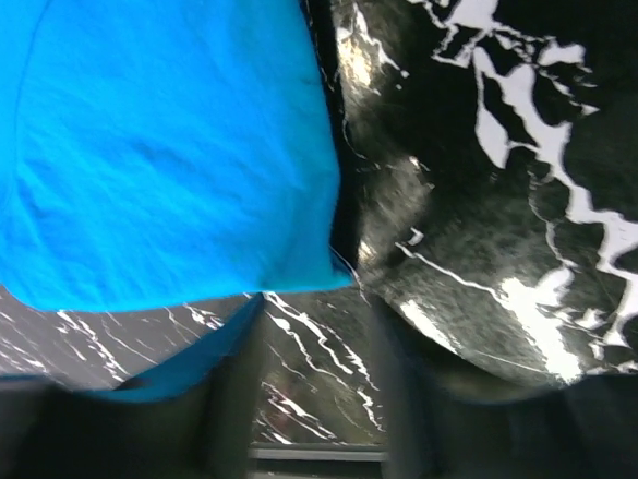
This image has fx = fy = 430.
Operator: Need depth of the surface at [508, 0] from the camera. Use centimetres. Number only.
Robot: 8.8
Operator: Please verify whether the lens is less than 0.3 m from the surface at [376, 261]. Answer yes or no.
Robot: yes
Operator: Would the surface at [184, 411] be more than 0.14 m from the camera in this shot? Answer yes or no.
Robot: no
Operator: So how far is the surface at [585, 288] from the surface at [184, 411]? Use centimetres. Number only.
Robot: 11.7
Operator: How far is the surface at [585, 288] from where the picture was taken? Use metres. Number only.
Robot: 0.124
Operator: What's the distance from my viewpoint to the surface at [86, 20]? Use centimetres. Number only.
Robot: 12.6
